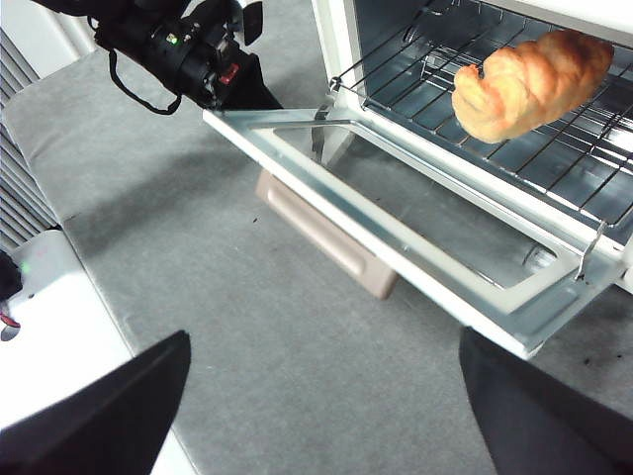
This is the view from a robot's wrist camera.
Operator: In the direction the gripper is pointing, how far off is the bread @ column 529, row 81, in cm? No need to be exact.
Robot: Approx. 21 cm.
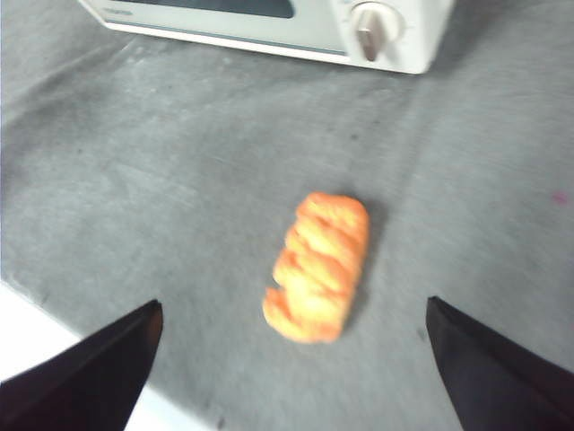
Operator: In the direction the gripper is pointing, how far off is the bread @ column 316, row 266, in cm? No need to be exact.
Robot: Approx. 14 cm.
